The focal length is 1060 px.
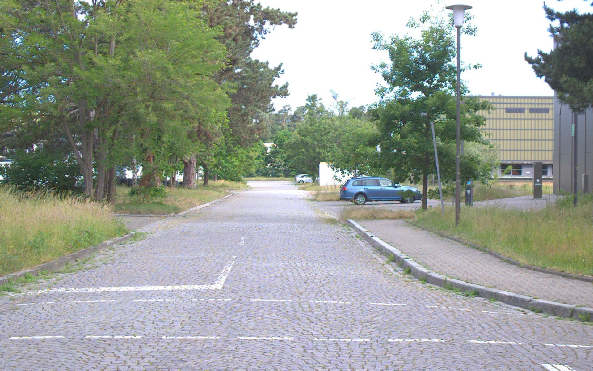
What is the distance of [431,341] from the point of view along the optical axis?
32.9 ft

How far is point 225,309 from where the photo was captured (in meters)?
12.0

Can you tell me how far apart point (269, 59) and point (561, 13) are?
45753mm

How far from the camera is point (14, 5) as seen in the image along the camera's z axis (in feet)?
122

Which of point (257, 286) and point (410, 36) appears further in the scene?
point (410, 36)

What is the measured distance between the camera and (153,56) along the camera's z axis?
37.3 meters

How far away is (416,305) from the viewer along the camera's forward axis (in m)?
13.0

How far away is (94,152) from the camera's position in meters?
41.9

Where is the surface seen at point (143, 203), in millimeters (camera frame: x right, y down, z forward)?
(-6662, 955, 46703)

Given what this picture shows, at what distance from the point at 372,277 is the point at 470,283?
1.87 metres

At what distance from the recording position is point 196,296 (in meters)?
13.4

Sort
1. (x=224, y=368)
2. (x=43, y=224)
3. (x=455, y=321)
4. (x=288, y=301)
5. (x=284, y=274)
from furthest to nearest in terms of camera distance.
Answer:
(x=43, y=224), (x=284, y=274), (x=288, y=301), (x=455, y=321), (x=224, y=368)

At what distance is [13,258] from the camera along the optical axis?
53.9 feet

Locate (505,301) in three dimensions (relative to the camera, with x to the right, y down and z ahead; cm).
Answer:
(280, 157, 1401)

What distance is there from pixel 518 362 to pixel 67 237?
547 inches

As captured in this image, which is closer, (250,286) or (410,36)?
(250,286)

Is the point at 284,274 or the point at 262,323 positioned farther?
the point at 284,274

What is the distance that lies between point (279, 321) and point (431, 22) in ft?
93.0

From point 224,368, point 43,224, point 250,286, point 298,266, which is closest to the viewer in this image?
point 224,368

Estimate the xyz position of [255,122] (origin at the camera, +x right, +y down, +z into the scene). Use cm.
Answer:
(-261, -397, 7152)

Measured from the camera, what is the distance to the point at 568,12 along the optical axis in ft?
90.7

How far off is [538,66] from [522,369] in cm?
2261

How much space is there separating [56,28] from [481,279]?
34168 millimetres
